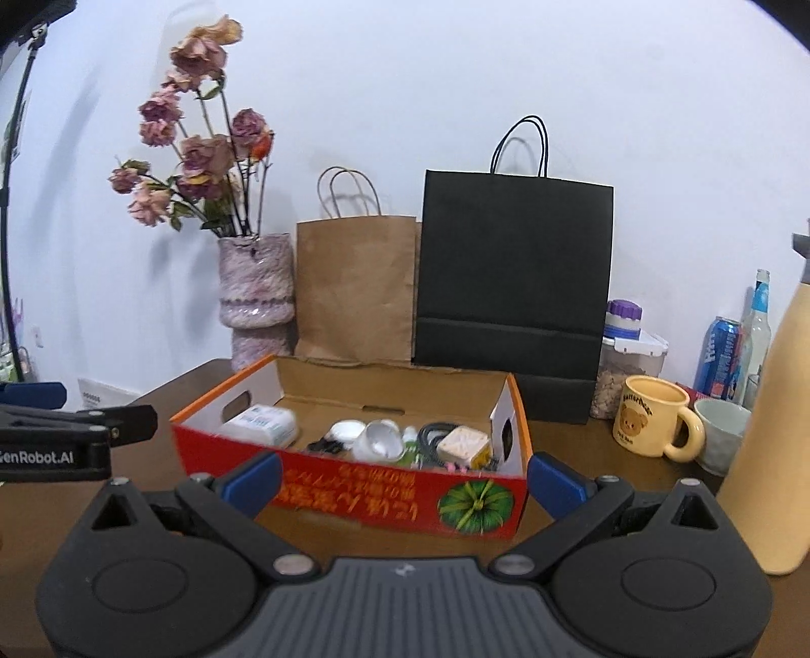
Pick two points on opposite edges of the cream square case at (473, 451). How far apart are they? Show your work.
True span ~ 5.3 cm
Edges: (443, 439), (491, 458)
Span in pixels = sqrt((491 - 443)**2 + (458 - 439)**2) = 52 px
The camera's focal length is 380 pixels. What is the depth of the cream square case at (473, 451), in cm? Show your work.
Depth = focal length * true span / span in pixels = 380 * 5.3 / 52 = 38.7 cm
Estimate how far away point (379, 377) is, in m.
0.50
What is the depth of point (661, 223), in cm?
48.2
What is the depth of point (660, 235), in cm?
48.8
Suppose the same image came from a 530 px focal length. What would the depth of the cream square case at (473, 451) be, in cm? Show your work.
Depth = focal length * true span / span in pixels = 530 * 5.3 / 52 = 54.0 cm
